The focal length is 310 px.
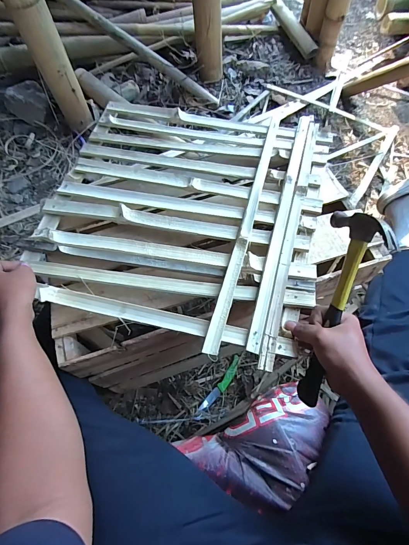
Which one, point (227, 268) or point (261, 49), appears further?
point (261, 49)

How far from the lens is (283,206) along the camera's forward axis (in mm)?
540

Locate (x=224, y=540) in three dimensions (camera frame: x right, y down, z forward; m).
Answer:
(0.024, 0.320, 0.366)

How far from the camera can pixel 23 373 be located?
0.39 m

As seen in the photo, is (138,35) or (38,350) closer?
(38,350)

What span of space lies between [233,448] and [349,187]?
927 millimetres

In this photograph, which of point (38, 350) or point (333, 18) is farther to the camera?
point (333, 18)

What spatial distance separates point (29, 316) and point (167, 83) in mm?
1091

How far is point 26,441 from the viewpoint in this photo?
334mm

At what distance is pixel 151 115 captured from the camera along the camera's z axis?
0.68 metres

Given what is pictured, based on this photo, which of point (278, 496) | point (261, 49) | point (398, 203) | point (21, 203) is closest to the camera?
point (278, 496)

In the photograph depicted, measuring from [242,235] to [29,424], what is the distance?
15.17 inches

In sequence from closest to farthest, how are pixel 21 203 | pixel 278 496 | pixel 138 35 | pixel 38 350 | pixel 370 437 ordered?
pixel 370 437 → pixel 38 350 → pixel 278 496 → pixel 21 203 → pixel 138 35

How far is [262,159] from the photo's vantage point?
602 millimetres

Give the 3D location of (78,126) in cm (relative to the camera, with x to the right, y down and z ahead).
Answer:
(-44.4, -51.7, 108.0)

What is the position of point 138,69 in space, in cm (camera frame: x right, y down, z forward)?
(-26.5, -81.6, 123.1)

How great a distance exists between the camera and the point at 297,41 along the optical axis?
124.1cm

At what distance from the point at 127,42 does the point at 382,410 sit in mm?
1320

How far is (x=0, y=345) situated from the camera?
16.00 inches

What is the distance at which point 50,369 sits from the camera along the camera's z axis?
419 mm

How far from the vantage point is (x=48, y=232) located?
0.56 m

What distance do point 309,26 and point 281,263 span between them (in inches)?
48.43

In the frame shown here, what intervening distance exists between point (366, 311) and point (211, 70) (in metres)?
1.09
